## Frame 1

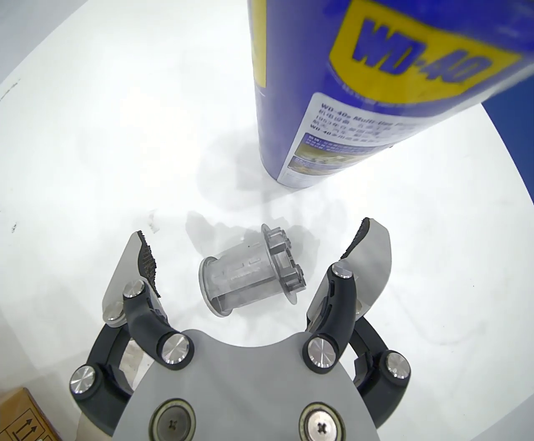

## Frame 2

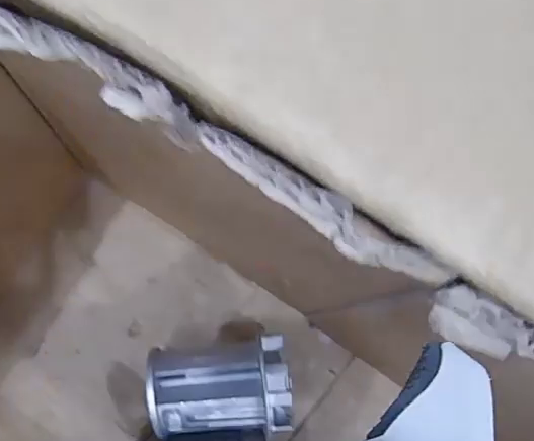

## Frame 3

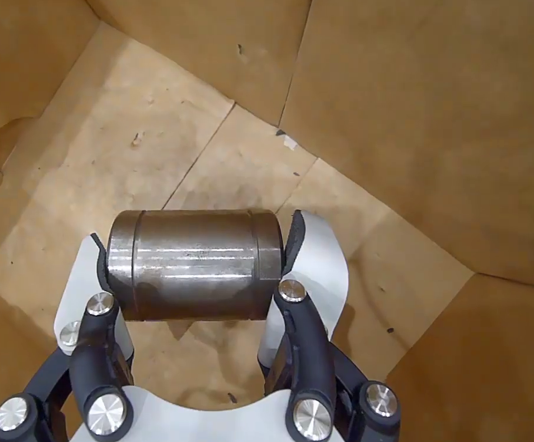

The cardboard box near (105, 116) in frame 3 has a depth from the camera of 17.8cm.
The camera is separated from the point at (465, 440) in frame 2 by 8.8cm.
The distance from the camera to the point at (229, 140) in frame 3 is 18.0cm.
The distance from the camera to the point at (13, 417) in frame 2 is 23.7cm.
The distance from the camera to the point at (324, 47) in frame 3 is 9.3cm.
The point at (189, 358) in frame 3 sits 18.0cm from the camera.
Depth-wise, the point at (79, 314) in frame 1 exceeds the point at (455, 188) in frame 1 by 3.4cm.
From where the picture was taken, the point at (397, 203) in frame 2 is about 11.7cm away.
